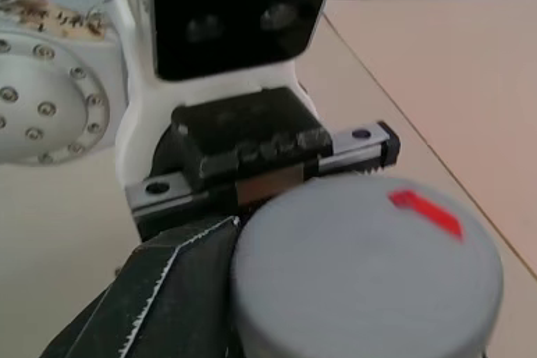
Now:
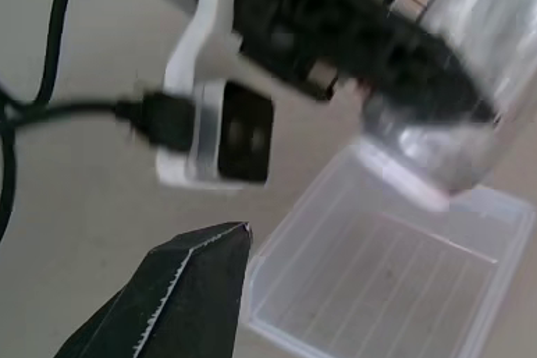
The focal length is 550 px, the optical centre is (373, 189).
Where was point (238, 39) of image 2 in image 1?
moved
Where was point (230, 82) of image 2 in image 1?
moved
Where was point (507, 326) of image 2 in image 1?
out of view
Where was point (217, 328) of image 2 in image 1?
on the gripper
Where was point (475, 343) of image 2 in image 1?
out of view
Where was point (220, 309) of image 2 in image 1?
on the gripper
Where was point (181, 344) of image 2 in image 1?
on the gripper
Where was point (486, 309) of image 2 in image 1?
out of view
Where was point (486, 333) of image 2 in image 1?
out of view
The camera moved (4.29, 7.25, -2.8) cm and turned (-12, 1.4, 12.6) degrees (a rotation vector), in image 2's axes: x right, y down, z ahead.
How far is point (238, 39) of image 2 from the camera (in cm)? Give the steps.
Same point in image 1: it moved, so can't triangulate
Depth ≈ 20.3 cm
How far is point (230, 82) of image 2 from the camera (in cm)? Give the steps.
Same point in image 1: it moved, so can't triangulate
Depth ≈ 19.6 cm
